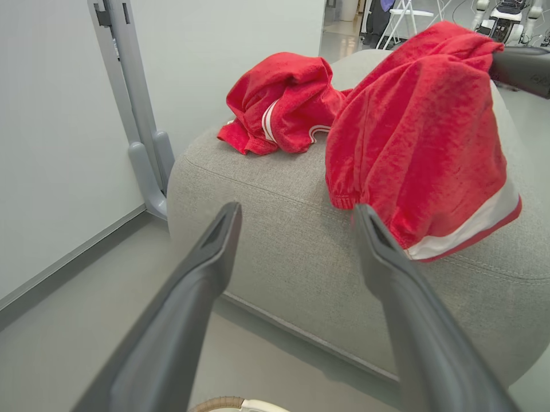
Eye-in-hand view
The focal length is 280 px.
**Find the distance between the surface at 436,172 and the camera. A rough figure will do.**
8 inches.

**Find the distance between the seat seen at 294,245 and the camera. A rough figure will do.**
14 inches.

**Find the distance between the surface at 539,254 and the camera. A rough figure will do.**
11 inches.

